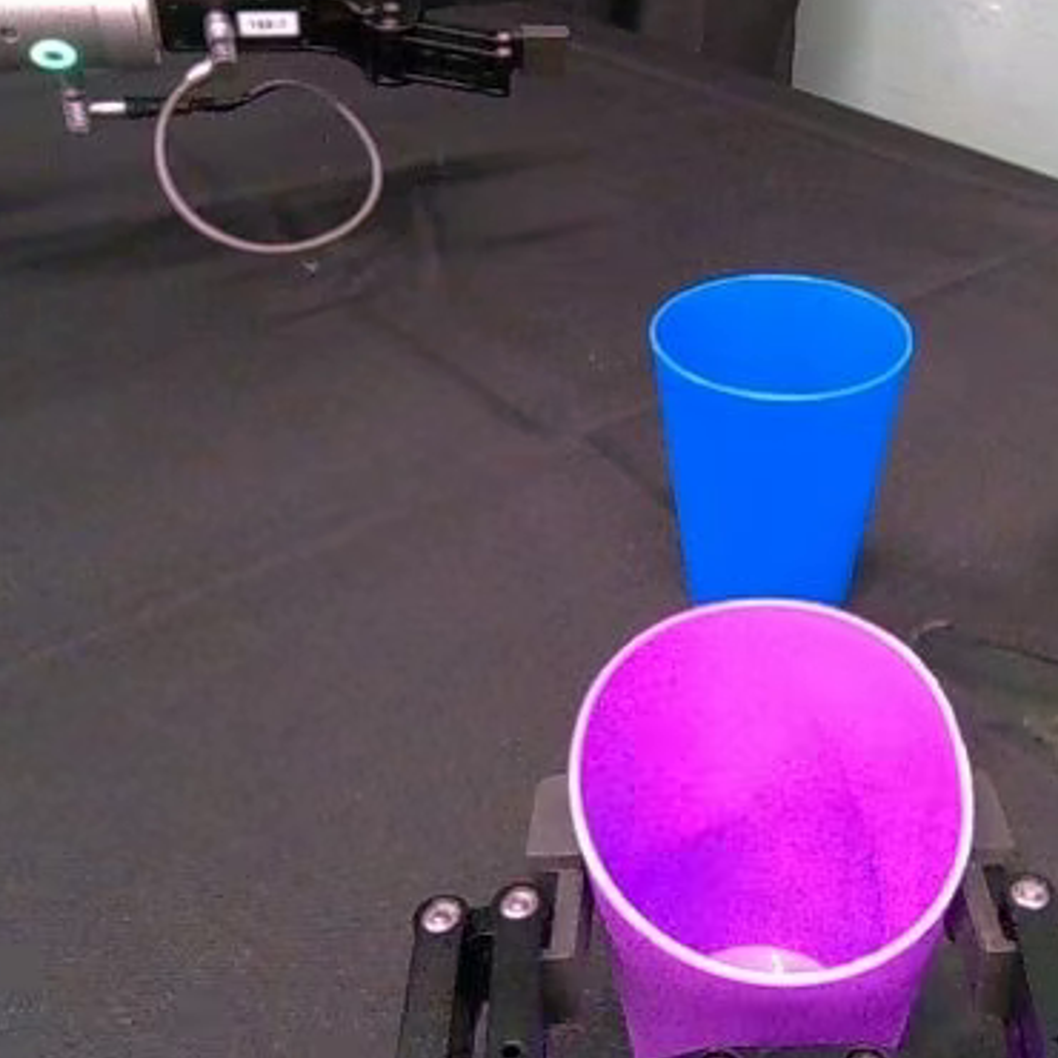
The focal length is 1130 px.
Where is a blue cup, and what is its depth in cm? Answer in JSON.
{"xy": [779, 367], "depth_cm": 31.0}
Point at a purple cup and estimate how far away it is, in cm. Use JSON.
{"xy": [773, 782], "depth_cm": 18.9}
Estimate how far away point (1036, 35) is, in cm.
86.8
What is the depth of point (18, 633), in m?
0.30
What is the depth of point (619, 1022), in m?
0.21
